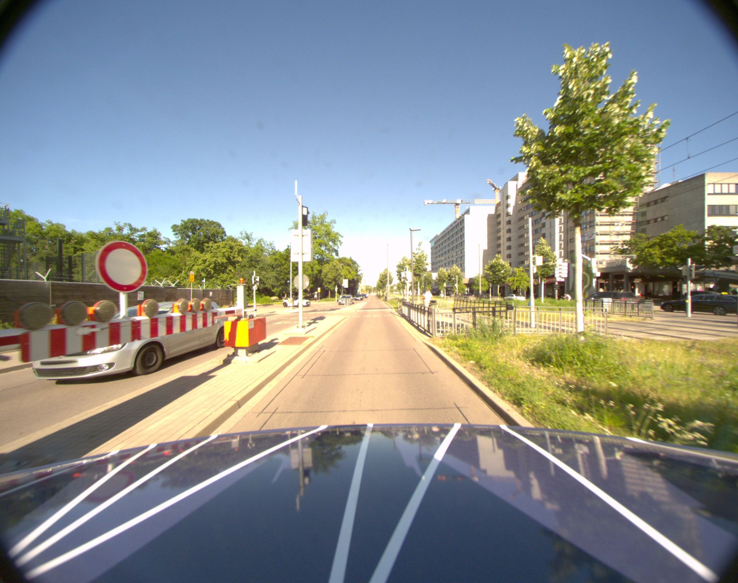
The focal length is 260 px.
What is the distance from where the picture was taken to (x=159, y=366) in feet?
18.2

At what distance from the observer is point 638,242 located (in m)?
42.7

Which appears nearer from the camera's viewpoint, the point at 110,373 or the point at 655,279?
the point at 110,373

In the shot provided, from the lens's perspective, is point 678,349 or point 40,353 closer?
point 40,353

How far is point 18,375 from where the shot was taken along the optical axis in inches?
82.6

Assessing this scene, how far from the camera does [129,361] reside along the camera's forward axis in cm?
492

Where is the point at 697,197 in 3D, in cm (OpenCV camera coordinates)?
(5503, -1623, 4361)

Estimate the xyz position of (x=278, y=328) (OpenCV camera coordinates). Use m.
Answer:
(-4.66, 1.72, 13.14)

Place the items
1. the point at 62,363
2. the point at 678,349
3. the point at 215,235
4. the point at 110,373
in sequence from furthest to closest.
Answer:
the point at 215,235
the point at 678,349
the point at 110,373
the point at 62,363

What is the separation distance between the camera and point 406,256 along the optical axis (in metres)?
34.3

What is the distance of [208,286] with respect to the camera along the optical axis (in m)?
29.0

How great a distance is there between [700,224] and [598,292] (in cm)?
1799

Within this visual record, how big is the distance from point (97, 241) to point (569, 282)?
251 ft

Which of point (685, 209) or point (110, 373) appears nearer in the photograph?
point (110, 373)

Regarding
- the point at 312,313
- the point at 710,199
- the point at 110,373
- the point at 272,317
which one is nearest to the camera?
the point at 110,373

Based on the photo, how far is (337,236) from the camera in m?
60.5

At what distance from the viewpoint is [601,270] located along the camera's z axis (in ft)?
129

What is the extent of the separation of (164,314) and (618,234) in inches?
2969

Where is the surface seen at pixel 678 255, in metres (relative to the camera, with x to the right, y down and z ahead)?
(37.45, -4.71, 31.51)

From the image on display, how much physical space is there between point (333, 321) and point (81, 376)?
32.6ft

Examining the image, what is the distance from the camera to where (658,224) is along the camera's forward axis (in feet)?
163

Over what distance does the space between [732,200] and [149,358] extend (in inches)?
2999

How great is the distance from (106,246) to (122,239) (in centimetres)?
354
